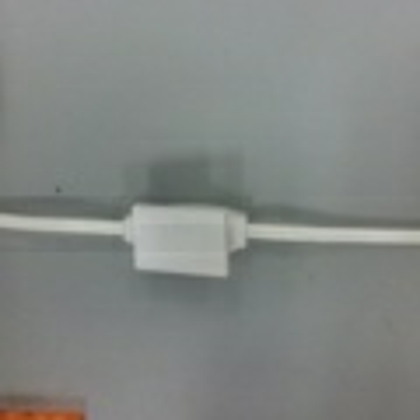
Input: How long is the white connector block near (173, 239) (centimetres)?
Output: My estimate is 5.3 cm.
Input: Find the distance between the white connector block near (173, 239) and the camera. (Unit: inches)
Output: The depth is 9.3 in.
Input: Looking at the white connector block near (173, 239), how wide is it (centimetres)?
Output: Probably around 2.9 cm.
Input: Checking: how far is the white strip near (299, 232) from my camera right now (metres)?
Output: Around 0.250 m.
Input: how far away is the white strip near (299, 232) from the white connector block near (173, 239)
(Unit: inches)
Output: Just about 2.3 in.
